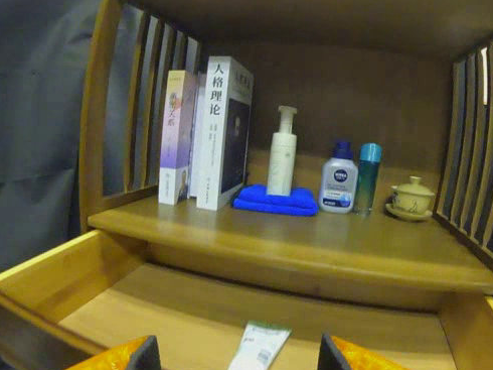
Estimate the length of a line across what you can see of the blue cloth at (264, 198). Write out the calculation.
Real size ≈ 13.0 cm
Edge pixels: (236, 196), (316, 203)
Apparent size = √((316 − 236)² + (203 − 196)²) = 80 px
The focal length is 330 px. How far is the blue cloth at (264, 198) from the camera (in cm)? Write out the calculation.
Distance from the camera = focal length × real size / apparent size = 330 × 13.0 / 80 = 53.6 cm
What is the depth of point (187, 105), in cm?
49.1
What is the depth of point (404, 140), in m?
0.596
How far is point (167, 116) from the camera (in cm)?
48.6
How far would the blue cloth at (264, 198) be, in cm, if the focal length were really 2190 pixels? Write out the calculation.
Distance from the camera = focal length × real size / apparent size = 2190 × 13.0 / 80 = 355.9 cm
